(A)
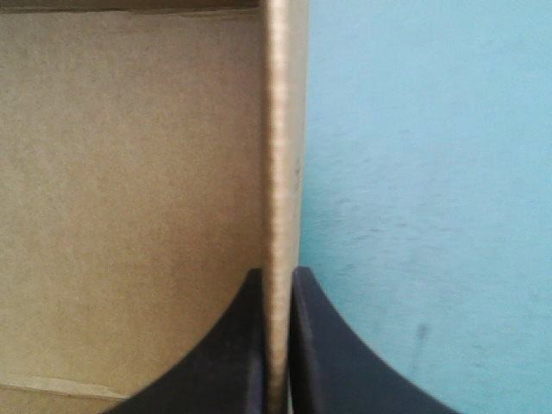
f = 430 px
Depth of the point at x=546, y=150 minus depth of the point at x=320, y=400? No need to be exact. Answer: 25 cm
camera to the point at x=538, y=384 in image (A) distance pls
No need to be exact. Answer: 29 cm
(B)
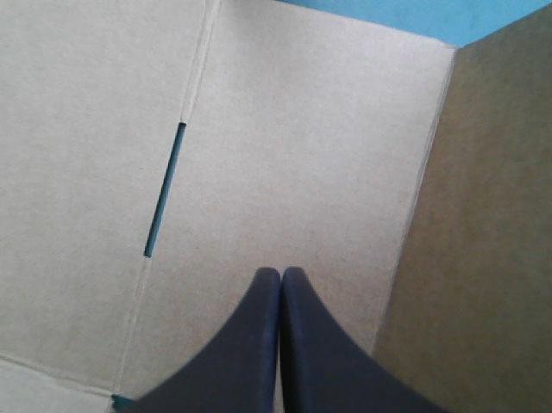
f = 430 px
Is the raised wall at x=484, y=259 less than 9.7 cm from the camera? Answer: no
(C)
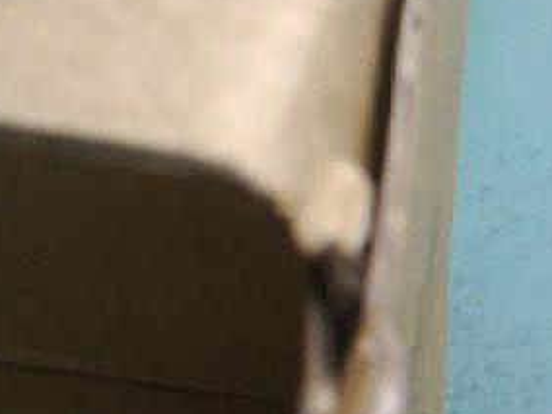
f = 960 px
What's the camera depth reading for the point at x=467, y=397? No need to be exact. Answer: 29 cm
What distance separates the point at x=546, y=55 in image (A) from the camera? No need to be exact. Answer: 32 cm
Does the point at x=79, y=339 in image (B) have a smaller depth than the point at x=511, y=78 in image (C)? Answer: yes
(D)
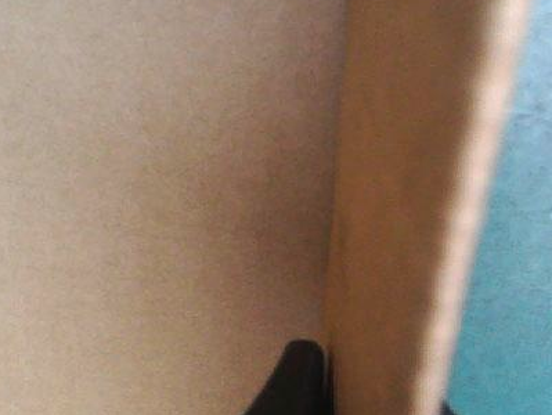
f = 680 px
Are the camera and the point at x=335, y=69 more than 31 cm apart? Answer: no
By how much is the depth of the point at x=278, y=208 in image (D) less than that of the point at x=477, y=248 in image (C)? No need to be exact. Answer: 15 cm
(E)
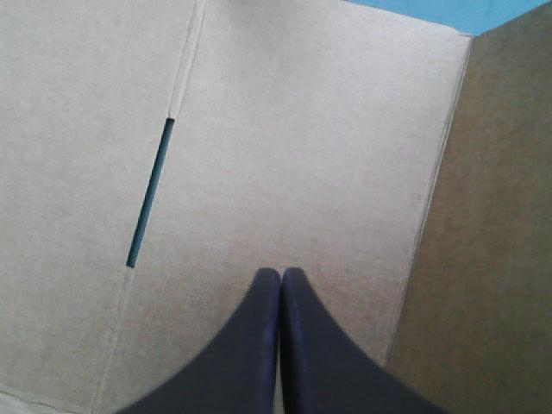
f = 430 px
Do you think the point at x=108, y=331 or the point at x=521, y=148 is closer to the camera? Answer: the point at x=521, y=148
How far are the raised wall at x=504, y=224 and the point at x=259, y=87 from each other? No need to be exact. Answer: 10 cm
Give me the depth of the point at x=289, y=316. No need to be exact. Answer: 9 cm
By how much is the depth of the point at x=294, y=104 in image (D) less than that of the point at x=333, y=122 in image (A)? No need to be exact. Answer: 17 cm
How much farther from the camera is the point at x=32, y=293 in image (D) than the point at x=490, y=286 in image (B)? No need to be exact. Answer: 6 cm
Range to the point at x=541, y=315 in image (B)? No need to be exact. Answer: 10 cm
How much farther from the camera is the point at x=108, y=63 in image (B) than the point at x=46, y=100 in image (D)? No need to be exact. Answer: 3 cm
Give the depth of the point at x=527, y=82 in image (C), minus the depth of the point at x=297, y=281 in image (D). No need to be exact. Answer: 18 cm
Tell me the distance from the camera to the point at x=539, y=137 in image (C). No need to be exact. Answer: 34 cm
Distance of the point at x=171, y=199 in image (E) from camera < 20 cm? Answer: yes
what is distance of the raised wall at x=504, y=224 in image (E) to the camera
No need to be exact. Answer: 12 cm
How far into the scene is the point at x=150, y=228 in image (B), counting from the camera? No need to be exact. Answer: 19 cm
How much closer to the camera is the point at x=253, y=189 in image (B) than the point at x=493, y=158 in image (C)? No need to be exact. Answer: 15 cm
